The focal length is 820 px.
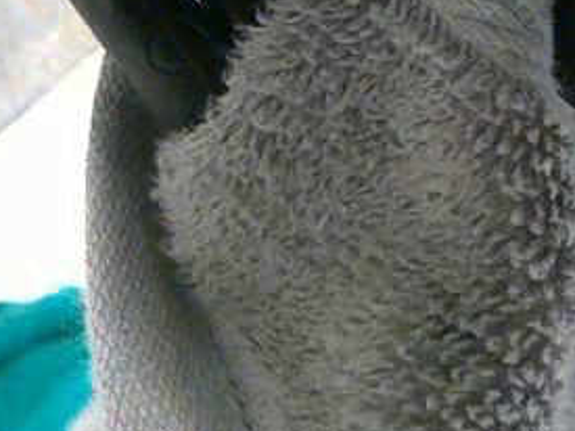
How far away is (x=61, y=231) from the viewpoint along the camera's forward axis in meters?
0.50

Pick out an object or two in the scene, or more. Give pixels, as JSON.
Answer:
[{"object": "towel", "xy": [415, 316]}]

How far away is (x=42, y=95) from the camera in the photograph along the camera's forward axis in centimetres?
66.7

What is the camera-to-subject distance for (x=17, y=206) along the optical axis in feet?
1.81

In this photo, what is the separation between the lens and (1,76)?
2.133 ft
